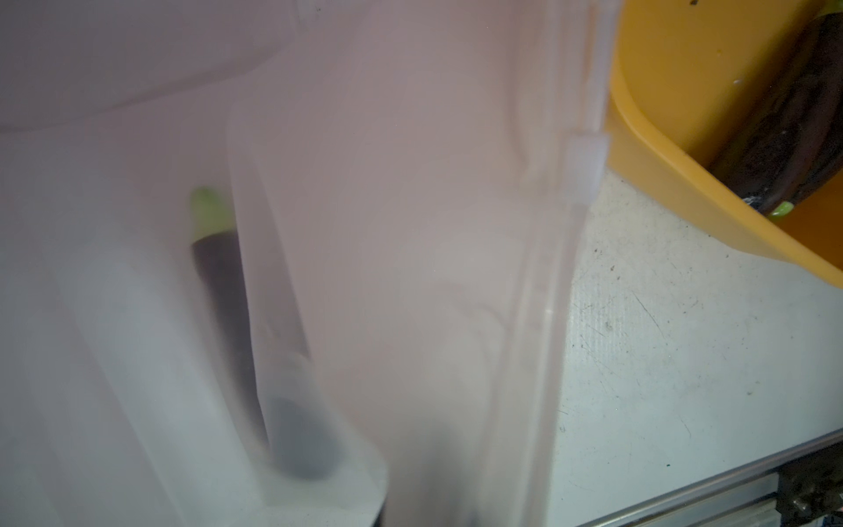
Measured left/right from the fingertips, the eggplant @ (219, 282) sits 118 millimetres left.
Ignoring sideways offset, the eggplant @ (219, 282) is ahead of the fingertips along the gripper's axis by 84 millimetres.
